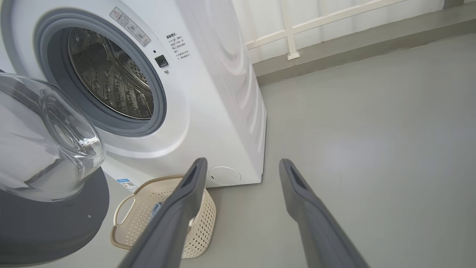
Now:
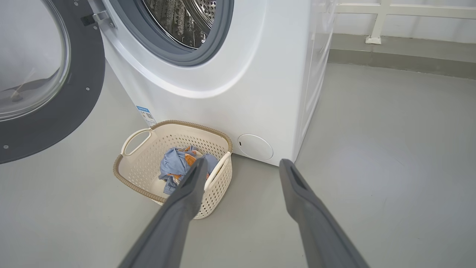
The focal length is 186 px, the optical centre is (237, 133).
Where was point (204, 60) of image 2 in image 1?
[159, 125]
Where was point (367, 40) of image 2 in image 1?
[288, 57]
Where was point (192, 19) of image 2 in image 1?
[142, 94]
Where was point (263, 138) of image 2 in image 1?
[227, 166]
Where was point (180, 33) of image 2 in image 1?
[136, 108]
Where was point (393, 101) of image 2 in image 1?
[323, 96]
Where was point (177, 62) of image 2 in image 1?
[139, 134]
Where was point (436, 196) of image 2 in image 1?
[374, 158]
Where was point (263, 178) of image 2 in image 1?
[242, 198]
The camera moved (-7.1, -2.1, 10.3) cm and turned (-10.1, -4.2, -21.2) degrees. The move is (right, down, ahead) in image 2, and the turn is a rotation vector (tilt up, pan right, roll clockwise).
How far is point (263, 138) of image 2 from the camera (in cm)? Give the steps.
Same point in image 1: (227, 166)
Lens distortion: small
Without the rotation = (227, 166) rotated by (10.1, 4.2, 21.2) degrees = (235, 130)
Disparity in x = 235 - 263 = -28 px
Pixels from centre = 235 - 237 = -2 px
Depth = (focal length × move right - pixels from centre × move ahead) / disparity = (186 × (-7.1) - (-2) × 10.3) / (-28) = (-1320.6 - (-20.6)) / (-28) = -1300 / (-28) = 46.4 cm
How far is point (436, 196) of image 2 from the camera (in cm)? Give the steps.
Same point in image 1: (374, 158)
Lens distortion: too large to triangulate
Depth ≈ 41.6 cm
